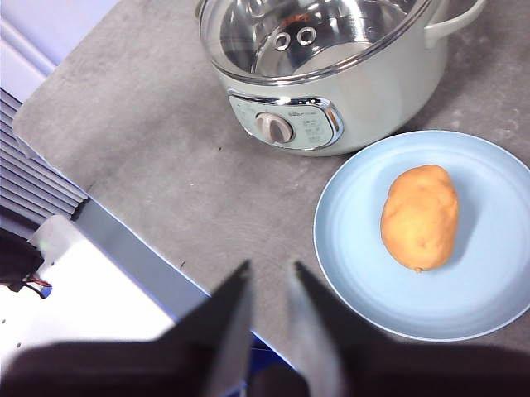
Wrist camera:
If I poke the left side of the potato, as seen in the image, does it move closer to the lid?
no
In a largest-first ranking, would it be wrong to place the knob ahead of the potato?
yes
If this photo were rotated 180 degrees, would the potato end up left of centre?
yes
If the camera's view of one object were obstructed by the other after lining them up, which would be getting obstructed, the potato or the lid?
the lid
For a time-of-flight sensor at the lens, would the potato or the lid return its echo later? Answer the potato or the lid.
the lid
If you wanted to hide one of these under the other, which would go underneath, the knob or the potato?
the knob
